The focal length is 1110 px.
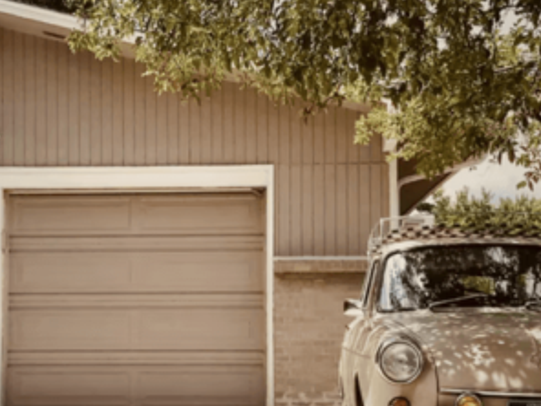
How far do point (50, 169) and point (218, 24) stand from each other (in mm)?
6017

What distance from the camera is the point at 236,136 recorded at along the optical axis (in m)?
12.7

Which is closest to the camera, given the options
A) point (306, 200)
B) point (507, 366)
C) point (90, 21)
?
point (507, 366)

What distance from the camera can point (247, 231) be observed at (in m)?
12.9

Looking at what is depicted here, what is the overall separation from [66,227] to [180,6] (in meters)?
6.30

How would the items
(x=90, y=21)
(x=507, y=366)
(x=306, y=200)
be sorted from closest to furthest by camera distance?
1. (x=507, y=366)
2. (x=90, y=21)
3. (x=306, y=200)

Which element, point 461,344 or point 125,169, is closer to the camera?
point 461,344

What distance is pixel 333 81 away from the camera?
7.31 metres

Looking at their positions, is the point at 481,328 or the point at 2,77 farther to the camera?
the point at 2,77

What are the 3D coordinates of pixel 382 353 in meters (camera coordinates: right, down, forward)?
(0.63, 0.85, 6.29)

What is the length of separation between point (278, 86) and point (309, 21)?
240 centimetres

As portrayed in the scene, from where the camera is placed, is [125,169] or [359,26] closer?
[359,26]

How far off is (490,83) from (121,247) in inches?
262

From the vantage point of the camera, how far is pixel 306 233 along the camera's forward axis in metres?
12.6

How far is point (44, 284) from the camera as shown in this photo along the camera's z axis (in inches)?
505

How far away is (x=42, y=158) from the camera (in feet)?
41.8

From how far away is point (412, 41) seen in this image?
255 inches

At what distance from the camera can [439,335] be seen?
644cm

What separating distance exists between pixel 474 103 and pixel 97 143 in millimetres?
6351

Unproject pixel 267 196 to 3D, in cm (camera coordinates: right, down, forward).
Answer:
(-4, -7, 1267)

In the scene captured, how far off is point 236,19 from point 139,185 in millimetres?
5880

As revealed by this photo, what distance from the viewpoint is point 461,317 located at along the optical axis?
6840 millimetres

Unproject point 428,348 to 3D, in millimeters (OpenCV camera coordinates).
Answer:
(882, 816, 6283)
